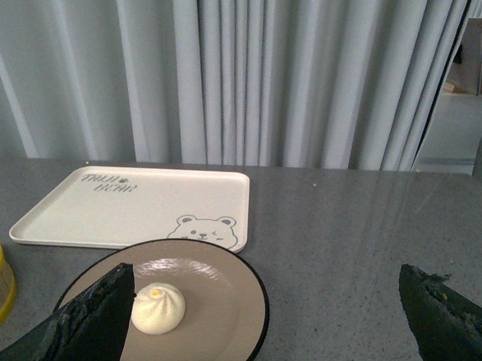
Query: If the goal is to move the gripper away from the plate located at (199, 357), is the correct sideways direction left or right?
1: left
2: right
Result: 2: right
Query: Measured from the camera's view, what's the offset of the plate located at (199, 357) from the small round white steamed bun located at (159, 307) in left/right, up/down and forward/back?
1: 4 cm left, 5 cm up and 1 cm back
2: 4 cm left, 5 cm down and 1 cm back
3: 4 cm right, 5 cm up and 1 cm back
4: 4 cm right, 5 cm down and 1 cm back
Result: 4: 4 cm right, 5 cm down and 1 cm back
